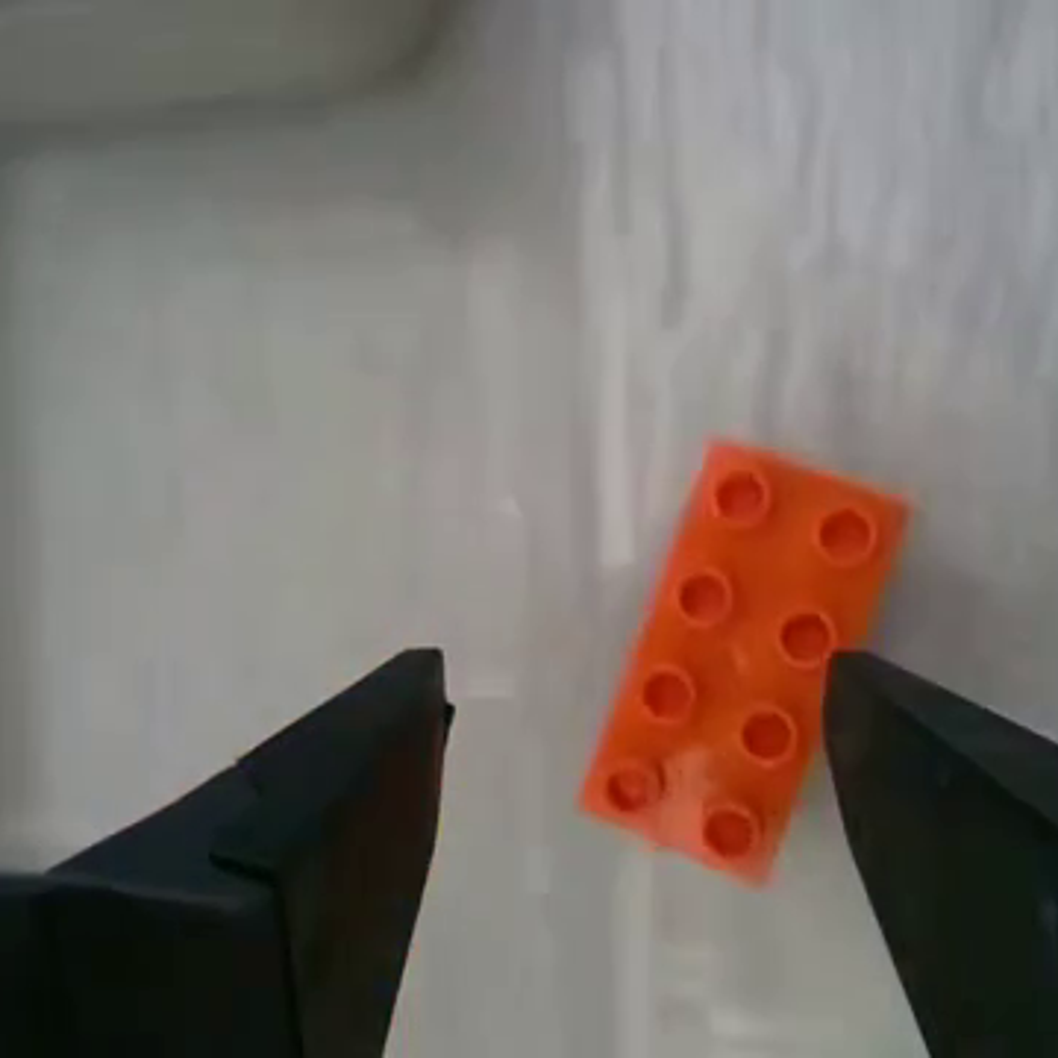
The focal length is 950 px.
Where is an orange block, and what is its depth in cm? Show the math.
Pixel: (786, 545)
Opposite edges: (673, 846), (813, 472)
Size in the image = √((813 - 673)² + (846 - 472)²) = 399 px
Physical size ≈ 5.7 cm
Depth = focal length · physical size / size in the image = 950 · 5.7 / 399 = 13.6 cm
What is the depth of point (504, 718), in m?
0.183
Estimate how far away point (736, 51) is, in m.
0.169
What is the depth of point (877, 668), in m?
0.098
